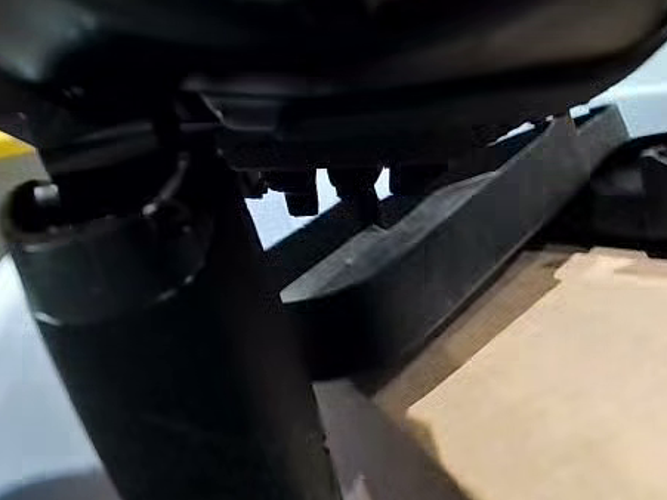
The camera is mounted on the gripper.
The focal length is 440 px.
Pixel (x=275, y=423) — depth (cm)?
7cm

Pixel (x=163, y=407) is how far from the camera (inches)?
2in

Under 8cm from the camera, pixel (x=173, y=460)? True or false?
True

